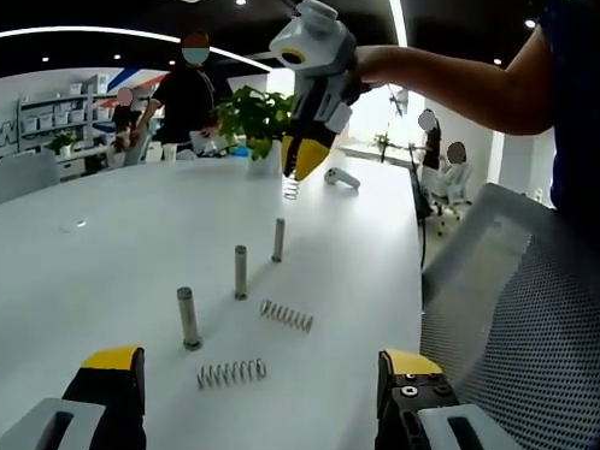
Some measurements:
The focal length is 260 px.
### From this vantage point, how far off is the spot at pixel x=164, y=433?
Along the camera's viewing axis, the spot at pixel x=164, y=433 is 10.4 cm out.

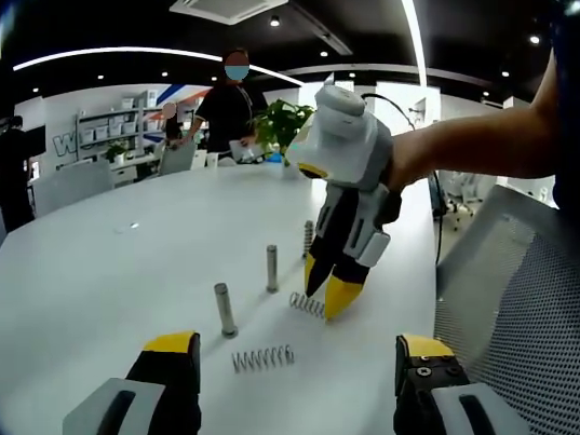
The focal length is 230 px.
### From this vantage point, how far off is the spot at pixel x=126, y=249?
Along the camera's viewing axis, the spot at pixel x=126, y=249 is 34.4 cm out.

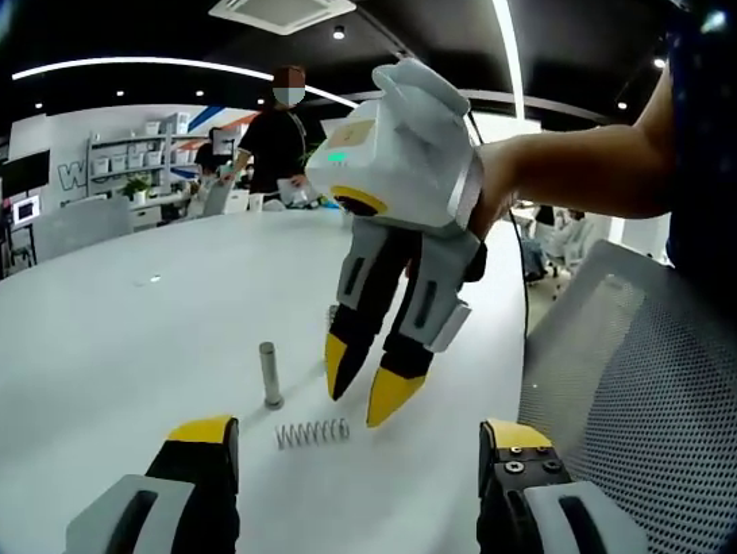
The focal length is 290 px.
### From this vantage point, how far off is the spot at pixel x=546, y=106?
Along the camera's viewing axis, the spot at pixel x=546, y=106 is 336.9 cm out.

